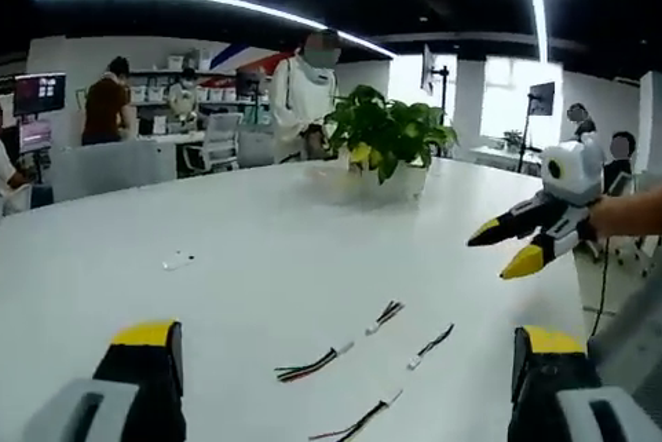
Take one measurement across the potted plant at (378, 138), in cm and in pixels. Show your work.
True size ≈ 31.2 cm
Edges: (328, 123), (431, 154)
Apparent size = √((431 − 328)² + (154 − 123)²) = 108 px
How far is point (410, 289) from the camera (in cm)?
40.3
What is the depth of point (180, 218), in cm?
59.3
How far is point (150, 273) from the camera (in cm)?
36.4
